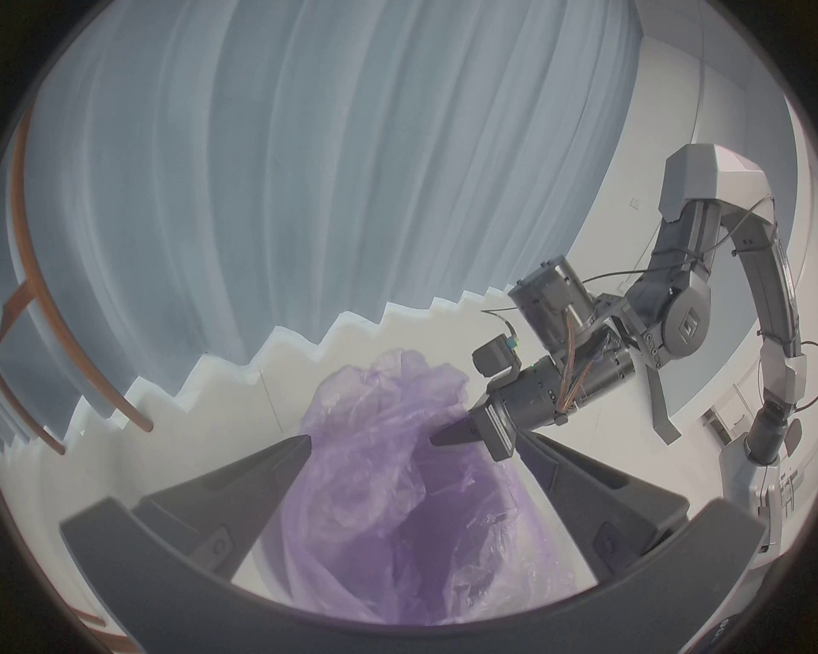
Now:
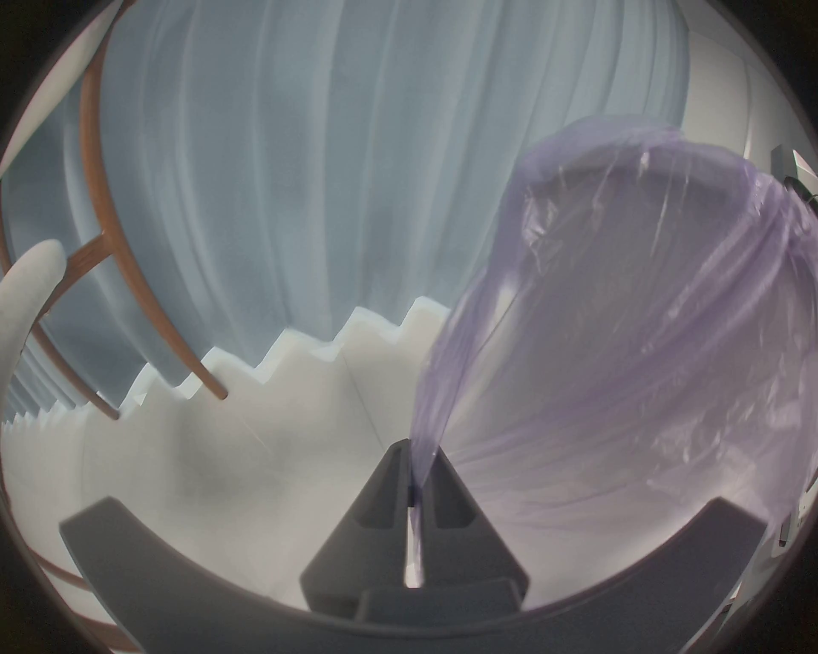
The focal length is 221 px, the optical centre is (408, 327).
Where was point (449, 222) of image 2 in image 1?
[361, 234]
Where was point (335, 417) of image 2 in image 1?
[253, 444]
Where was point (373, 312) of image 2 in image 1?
[293, 331]
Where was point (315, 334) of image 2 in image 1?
[230, 358]
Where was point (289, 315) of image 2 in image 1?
[205, 341]
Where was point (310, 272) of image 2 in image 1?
[213, 297]
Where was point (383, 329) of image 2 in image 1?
[305, 348]
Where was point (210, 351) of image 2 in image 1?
[136, 380]
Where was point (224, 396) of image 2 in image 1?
[149, 428]
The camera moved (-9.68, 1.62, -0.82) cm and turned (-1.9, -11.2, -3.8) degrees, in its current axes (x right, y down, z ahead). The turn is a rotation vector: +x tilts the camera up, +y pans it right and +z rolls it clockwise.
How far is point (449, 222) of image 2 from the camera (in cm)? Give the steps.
Match in image 1: (361, 234)
Lens distortion: too large to triangulate
Depth ≈ 49.9 cm
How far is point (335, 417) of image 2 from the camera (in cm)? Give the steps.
Match in image 1: (253, 444)
Lens distortion: too large to triangulate
Depth ≈ 42.5 cm
